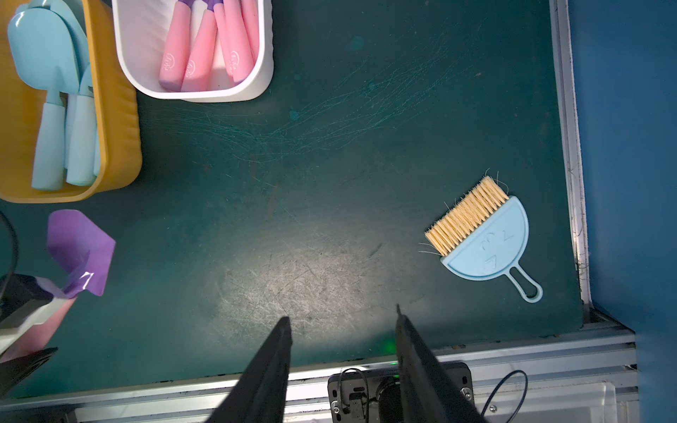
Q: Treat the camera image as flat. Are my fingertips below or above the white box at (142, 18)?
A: below
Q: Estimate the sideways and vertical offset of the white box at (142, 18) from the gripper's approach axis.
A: 23.7 cm left / 14.2 cm up
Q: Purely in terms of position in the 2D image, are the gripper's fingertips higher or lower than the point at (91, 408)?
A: higher
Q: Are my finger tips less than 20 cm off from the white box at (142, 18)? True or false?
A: false
